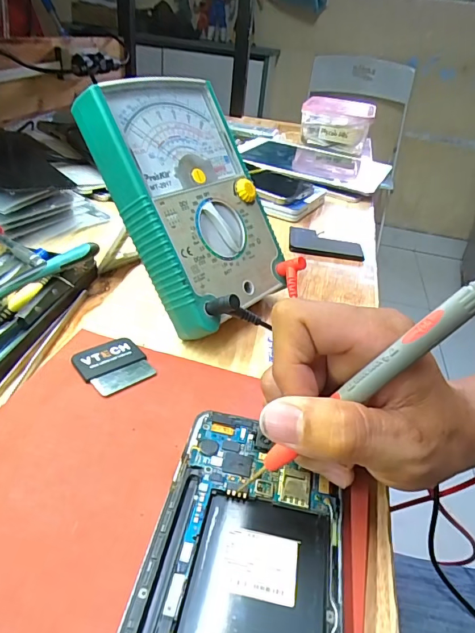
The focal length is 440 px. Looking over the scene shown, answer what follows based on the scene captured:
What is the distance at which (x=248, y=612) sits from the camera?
16.2 cm

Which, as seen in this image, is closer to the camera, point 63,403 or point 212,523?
point 212,523

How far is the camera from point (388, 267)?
2.125 m

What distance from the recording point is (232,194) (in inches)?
12.46

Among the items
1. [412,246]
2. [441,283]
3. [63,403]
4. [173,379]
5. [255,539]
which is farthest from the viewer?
[412,246]

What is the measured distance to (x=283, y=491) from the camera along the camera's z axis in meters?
0.199

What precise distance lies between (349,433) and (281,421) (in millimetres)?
26

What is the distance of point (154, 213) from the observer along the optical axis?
0.267 meters

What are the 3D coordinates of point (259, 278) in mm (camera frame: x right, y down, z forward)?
(17, -28, 321)

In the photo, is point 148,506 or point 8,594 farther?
point 148,506

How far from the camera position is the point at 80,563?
0.172 meters

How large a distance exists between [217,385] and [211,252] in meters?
0.089

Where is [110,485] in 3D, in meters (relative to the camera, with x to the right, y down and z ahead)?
(-0.059, 0.078, 0.202)

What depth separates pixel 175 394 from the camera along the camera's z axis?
0.833 ft

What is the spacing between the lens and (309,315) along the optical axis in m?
0.168

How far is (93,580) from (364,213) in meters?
0.529

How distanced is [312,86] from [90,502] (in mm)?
2298

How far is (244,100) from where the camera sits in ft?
7.072

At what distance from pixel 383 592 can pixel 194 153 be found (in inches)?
10.84

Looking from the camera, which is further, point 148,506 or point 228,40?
point 228,40

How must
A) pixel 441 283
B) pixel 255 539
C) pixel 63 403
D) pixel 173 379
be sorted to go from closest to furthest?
pixel 255 539 < pixel 63 403 < pixel 173 379 < pixel 441 283

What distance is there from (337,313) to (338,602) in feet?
0.360

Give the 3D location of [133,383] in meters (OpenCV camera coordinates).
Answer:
(-0.061, 0.040, 0.256)
